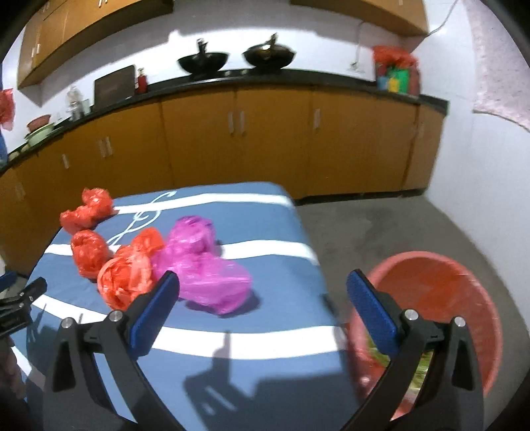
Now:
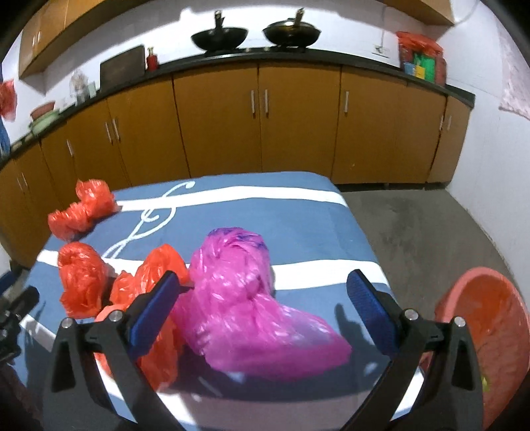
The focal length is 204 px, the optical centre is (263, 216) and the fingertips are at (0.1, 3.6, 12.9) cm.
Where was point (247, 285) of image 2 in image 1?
[195, 244]
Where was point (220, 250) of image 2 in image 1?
[183, 227]
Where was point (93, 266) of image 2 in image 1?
[100, 244]
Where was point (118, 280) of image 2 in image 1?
[117, 251]
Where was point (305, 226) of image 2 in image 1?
[251, 220]
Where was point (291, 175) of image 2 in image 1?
[249, 184]
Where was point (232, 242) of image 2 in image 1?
[191, 223]
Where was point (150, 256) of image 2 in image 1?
[140, 233]
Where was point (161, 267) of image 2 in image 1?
[148, 239]
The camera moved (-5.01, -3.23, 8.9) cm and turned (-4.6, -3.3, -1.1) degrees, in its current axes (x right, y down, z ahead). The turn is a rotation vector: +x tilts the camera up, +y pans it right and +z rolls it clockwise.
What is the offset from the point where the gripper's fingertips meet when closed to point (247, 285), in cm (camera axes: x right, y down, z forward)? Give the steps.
Match in image 1: (195, 244)
Lens distortion: small
With the camera's turn undone = (195, 244) rotated by (4.6, 3.3, 1.1) degrees = (208, 226)
Shift in y = 226 − 285 = -59 px
Pixels from centre = 226 − 216 = 10 px
Depth = (focal length × move down − pixels from centre × move ahead) ÷ shift = (204 × (-3.23) − 10 × 8.9) ÷ (-59) = (-658.92 − 89) ÷ (-59) = -747.92 ÷ (-59) = 12.7 cm
Right of the camera ≈ -1.1 cm
Down from the camera ≈ 4.5 cm
Offset = (right, down, depth) − fingertips = (-1.1, 4.5, 12.7) − (0.1, 3.6, 12.9) = (-1.2, 0.9, -0.2) cm
Between the fingers? yes
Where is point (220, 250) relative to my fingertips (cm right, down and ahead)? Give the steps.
Match in image 1: (183, 227)
Lens distortion: small
With the camera's turn undone = (183, 227) rotated by (4.6, 3.3, 1.1) degrees = (196, 209)
Shift in y = 209 − 250 = -41 px
Pixels from centre = 209 − 216 = -7 px
Depth = (focal length × move down − pixels from centre × move ahead) ÷ shift = (204 × (-3.23) − (-7) × 8.9) ÷ (-41) = (-658.92 − (-62.3)) ÷ (-41) = -596.62 ÷ (-41) = 14.6 cm
Right of the camera = (x − centre x) × depth ÷ focal length = (220 − 263) × 14.6 ÷ 204 = -3.1 cm
Down from the camera = (y − centre y) × depth ÷ focal length = (250 − 216) × 14.6 ÷ 204 = 2.4 cm
Offset = (right, down, depth) − fingertips = (-3.1, 2.4, 14.6) − (0.1, 3.6, 12.9) = (-3.2, -1.2, 1.7) cm
Between the fingers? no
